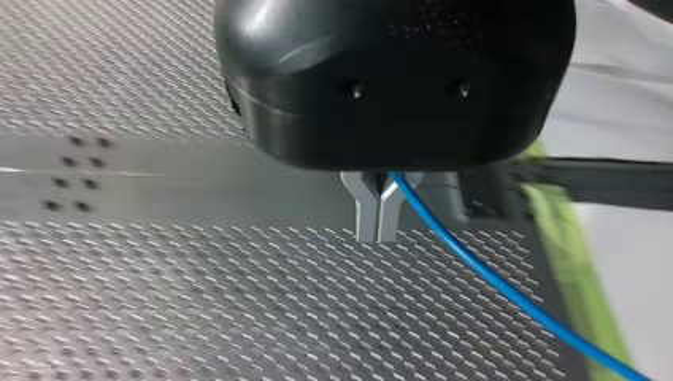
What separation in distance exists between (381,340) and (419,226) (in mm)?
145

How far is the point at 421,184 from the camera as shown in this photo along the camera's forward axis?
584mm

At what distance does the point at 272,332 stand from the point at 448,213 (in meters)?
0.25

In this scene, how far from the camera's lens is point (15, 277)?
45.1cm

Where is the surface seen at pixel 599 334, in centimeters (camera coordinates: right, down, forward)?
(26.7, 13.4, 50.3)

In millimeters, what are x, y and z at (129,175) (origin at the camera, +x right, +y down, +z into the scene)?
(-235, -33, 535)

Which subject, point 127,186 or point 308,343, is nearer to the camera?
point 308,343

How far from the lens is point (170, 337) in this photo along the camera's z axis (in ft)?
1.44

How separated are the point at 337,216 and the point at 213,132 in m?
0.19

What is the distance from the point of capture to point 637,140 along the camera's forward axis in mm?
686

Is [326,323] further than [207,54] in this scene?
No

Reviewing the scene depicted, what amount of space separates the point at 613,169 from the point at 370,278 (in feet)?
1.26

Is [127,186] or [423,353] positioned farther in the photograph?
[127,186]

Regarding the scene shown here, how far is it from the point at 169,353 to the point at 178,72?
37.9cm

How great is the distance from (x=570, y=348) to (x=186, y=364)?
370mm

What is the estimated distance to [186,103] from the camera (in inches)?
24.04

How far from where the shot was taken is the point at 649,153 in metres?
0.67

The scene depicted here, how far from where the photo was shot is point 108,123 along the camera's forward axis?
1.889 ft

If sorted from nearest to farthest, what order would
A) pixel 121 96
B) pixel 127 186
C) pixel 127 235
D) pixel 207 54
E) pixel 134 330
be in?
1. pixel 134 330
2. pixel 127 235
3. pixel 127 186
4. pixel 121 96
5. pixel 207 54

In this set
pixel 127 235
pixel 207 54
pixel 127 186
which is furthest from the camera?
pixel 207 54

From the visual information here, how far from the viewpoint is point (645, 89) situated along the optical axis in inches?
29.78

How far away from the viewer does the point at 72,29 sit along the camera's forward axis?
26.20 inches

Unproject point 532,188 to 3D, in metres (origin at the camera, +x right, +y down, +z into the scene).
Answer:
(0.238, -0.022, 0.603)
